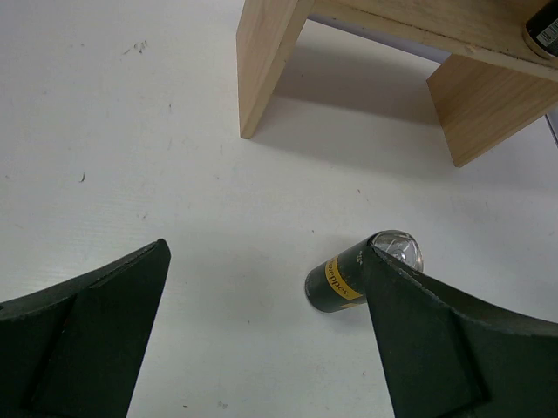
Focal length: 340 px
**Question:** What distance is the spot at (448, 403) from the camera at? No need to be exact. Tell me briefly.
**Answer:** The spot at (448, 403) appears at a camera distance of 3 in.

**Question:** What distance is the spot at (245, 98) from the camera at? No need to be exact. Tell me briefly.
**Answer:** The spot at (245, 98) appears at a camera distance of 18 in.

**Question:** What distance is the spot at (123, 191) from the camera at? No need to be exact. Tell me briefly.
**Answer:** The spot at (123, 191) appears at a camera distance of 15 in.

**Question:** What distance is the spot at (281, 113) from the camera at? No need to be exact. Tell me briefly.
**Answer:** The spot at (281, 113) appears at a camera distance of 20 in.

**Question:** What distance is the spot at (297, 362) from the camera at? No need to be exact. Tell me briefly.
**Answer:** The spot at (297, 362) appears at a camera distance of 15 in.

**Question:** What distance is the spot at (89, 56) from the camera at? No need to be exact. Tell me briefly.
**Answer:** The spot at (89, 56) appears at a camera distance of 17 in.

